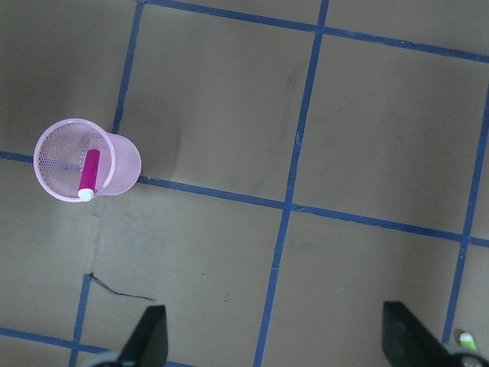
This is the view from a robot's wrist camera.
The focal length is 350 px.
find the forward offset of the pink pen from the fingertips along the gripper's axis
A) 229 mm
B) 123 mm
A
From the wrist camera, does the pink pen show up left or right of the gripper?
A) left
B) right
A
